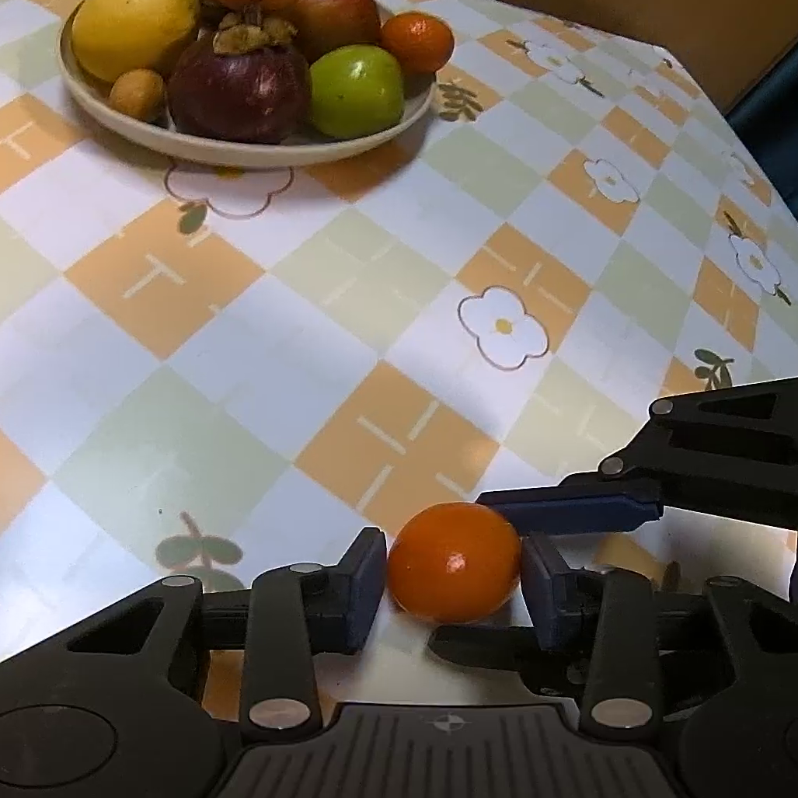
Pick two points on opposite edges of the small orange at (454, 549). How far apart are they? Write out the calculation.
Actual size ~ 3.4 cm
Edge pixels: (454, 503), (454, 622)
Apparent size = 622 - 503 = 119 px
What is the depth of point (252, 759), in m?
0.051
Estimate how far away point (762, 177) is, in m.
0.482
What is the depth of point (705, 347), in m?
0.301
